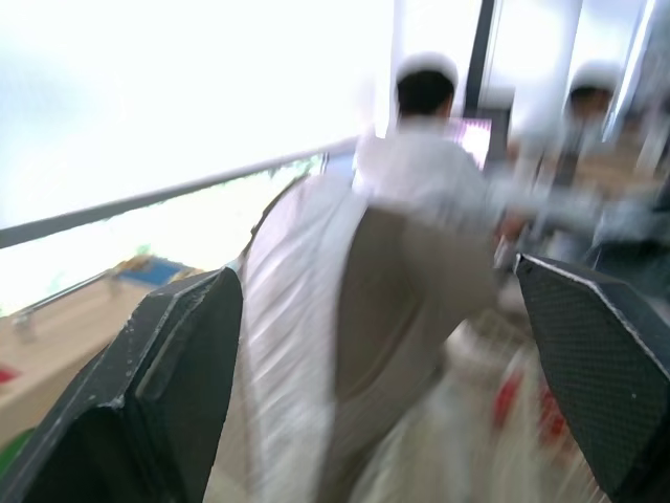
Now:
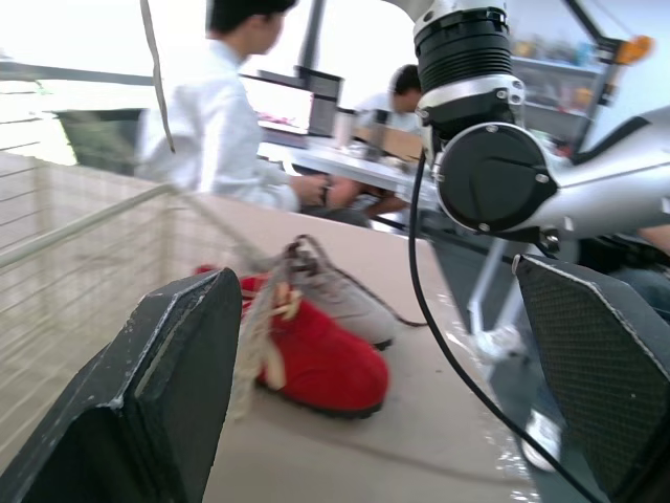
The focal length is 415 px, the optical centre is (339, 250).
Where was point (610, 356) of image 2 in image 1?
on the gripper
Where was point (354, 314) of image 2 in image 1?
hidden
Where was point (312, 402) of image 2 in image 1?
out of view
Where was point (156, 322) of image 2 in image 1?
on the gripper
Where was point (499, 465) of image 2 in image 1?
out of view
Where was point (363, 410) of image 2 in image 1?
out of view
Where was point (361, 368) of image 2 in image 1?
hidden
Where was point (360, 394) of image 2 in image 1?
out of view
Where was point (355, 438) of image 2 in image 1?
out of view
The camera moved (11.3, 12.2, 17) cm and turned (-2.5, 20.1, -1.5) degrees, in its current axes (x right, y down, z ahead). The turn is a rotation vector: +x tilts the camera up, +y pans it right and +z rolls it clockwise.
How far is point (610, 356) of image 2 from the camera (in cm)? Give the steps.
In image 1: it moves with the camera, so can't triangulate
Depth ≈ 6.7 cm
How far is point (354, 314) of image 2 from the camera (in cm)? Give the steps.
In image 1: hidden, so can't triangulate
Depth ≈ 35.7 cm
